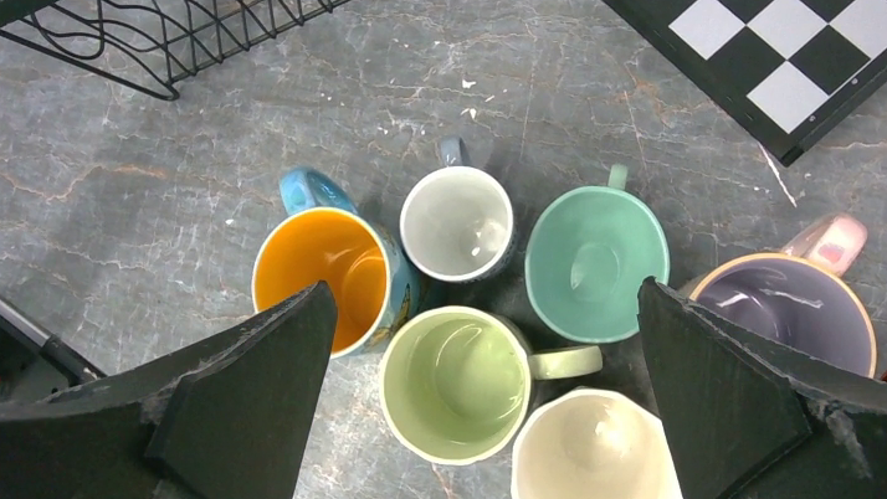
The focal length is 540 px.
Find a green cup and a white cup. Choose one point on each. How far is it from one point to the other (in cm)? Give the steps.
Green cup: at (596, 250), depth ≈ 38.0 cm
White cup: at (459, 219), depth ≈ 34.8 cm
Offset in the image plane ≈ 9.8 cm
Depth offset = 38.0 − 34.8 = 3.2 cm
Straight-line distance = √(offset in the image plane² + depth offset²) = √(9.8² + 3.2²) = 10.3 cm
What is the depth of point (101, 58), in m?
0.50
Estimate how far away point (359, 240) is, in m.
0.35
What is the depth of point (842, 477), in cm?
6.3
